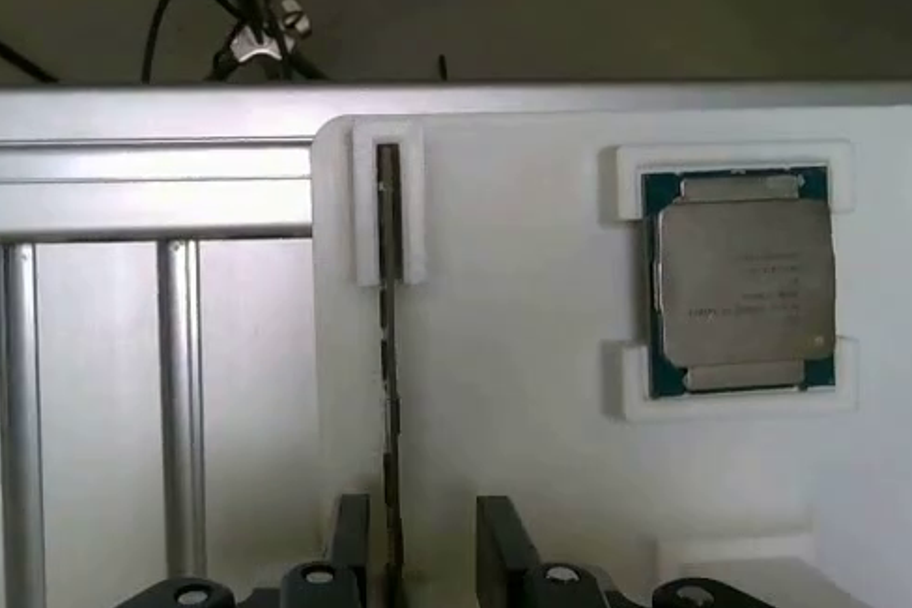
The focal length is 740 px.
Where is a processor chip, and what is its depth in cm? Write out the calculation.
Location: (742, 275)
Edge pixels: (736, 172), (745, 387)
Span in pixels = √((745 − 736)² + (387 − 172)²) = 215 px
Physical span ≈ 5.0 cm
Depth = focal length × physical span / span in pixels = 740 × 5.0 / 215 = 17.2 cm
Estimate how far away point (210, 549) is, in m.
0.18
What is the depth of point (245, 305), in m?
0.18
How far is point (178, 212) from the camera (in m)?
0.18
